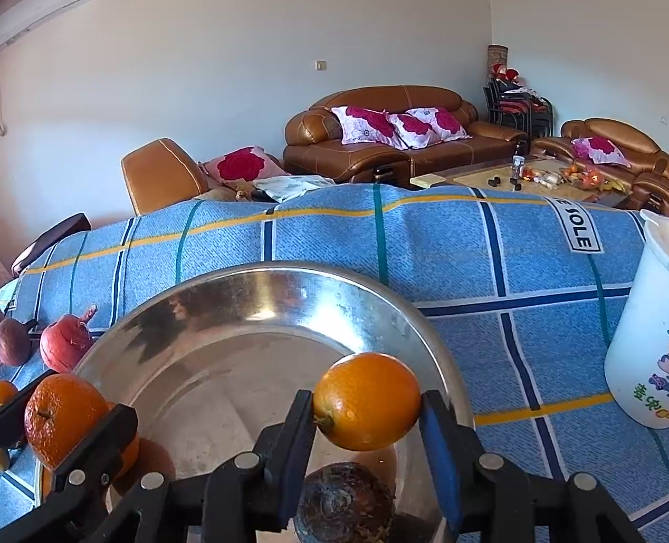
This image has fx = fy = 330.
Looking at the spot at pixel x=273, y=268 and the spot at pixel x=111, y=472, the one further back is the spot at pixel x=273, y=268.
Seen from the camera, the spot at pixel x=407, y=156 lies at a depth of 6.6 ft.
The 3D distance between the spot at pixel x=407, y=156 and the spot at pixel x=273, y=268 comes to 6.6 ft.
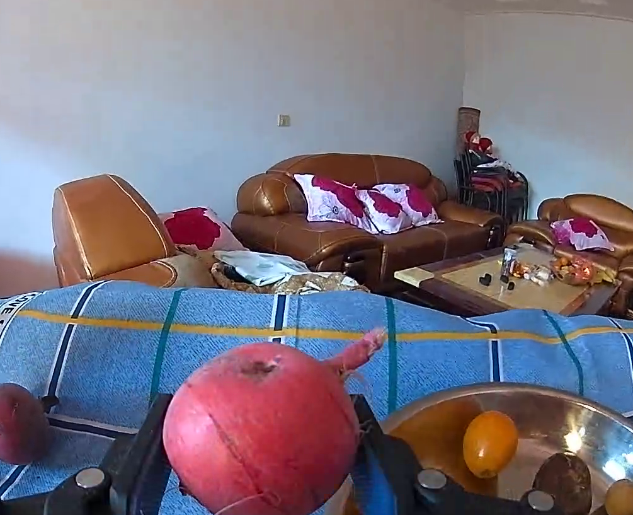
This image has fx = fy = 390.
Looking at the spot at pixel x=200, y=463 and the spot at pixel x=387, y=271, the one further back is the spot at pixel x=387, y=271.
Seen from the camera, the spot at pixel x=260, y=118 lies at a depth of 8.6 ft.
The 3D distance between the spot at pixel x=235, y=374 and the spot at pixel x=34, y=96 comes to 7.9 ft.
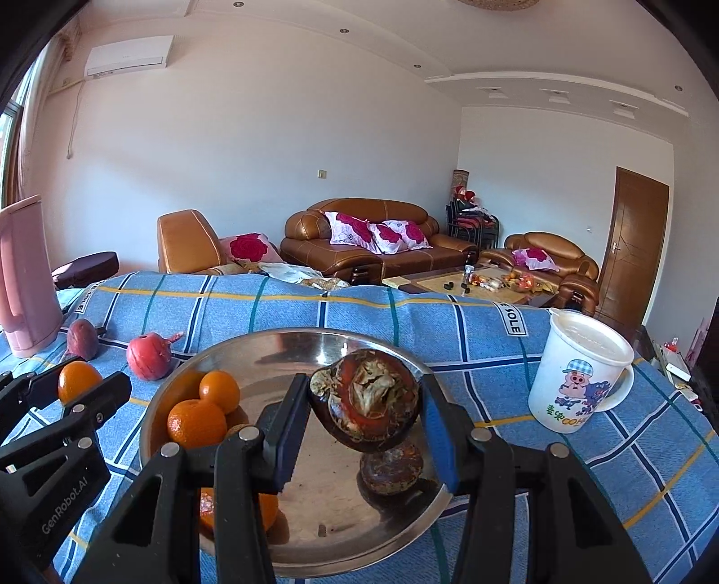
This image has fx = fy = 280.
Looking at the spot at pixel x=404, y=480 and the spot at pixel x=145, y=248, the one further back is the spot at pixel x=145, y=248.
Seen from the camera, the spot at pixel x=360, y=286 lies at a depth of 1.1 ft.
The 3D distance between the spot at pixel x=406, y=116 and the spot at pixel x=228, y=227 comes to 8.8 ft.
